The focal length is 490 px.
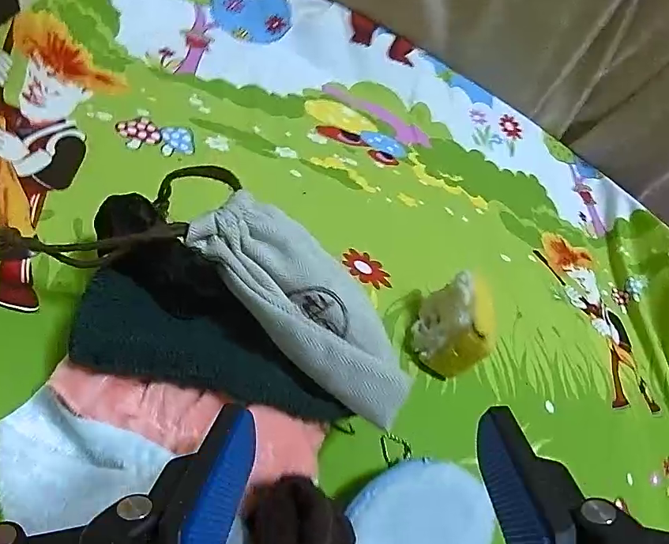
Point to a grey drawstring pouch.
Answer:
(300, 300)

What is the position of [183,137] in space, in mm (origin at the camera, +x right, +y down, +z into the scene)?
(-118, -104, 356)

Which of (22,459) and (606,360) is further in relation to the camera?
(606,360)

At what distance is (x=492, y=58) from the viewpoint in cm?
58.8

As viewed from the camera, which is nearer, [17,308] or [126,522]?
[126,522]

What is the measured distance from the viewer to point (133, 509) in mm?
74

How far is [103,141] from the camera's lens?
0.312 meters

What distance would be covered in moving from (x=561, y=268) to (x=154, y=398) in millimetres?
492

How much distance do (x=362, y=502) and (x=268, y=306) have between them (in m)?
0.102

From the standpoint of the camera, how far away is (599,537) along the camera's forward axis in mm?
62

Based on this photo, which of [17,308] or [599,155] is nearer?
[17,308]

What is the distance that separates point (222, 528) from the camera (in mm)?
87

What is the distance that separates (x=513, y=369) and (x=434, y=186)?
8.55 inches

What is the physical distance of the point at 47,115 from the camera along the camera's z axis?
0.984 ft

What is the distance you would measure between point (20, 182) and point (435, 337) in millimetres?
286

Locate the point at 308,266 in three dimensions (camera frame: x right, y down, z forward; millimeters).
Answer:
(-12, -3, 224)

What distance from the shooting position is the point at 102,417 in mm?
175

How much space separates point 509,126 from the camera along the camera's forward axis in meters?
0.656
